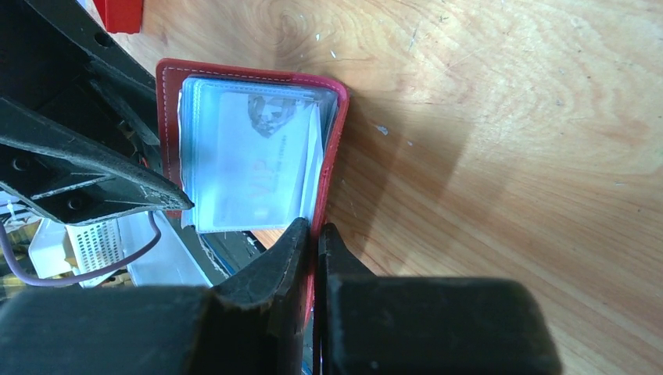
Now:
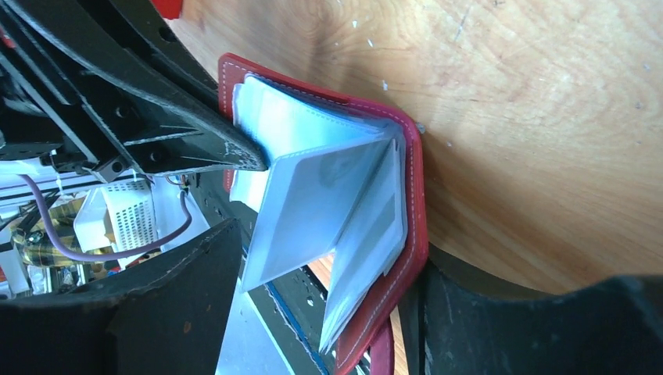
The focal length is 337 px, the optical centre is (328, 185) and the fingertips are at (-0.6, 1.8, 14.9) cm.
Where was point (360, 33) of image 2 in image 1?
[323, 46]
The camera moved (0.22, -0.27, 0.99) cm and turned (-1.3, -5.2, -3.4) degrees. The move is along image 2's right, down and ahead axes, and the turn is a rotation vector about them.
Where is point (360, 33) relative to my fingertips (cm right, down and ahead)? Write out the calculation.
Same point in image 1: (323, 46)
Lens distortion: small
Without the rotation = (323, 46) rotated by (1.3, 5.2, 3.4) degrees = (362, 37)
Disparity in y = 37 - 33 = 4 px, too small to triangulate
Estimated depth ~ 15.7 cm
Right of the camera = (x - centre x) * depth / focal length = (360 - 328) * 15.7 / 337 = 1.5 cm
Down from the camera = (y - centre y) * depth / focal length = (33 - 185) * 15.7 / 337 = -7.1 cm
From the fingertips = (right, down, depth) - fingertips = (1.5, -7.1, 15.7) - (-0.6, 1.8, 14.9) = (2.1, -8.9, 0.8) cm
Would closing now pinch that exact spot? no
